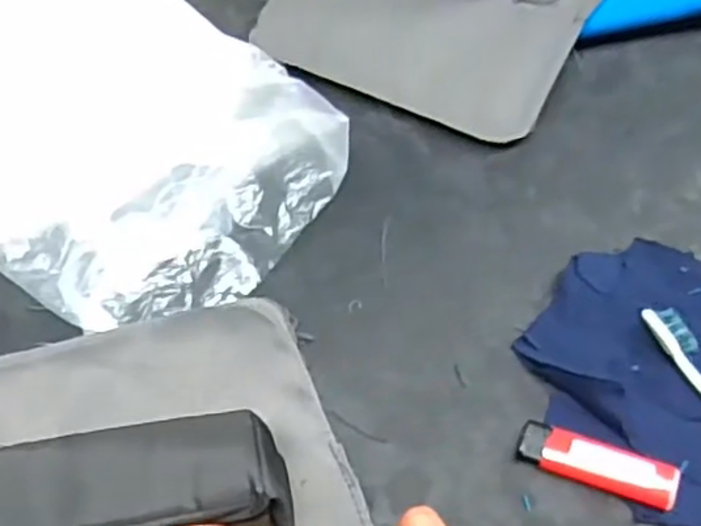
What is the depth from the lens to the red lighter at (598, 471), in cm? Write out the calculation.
Edges: (518, 437), (678, 492)
Real size across the view ≈ 9.1 cm
Apparent size = √((678 - 518)² + (492 - 437)²) = 169 px
Focal length ≈ 800 px
Distance = focal length × real size / apparent size = 800 × 9.1 / 169 = 43.1 cm
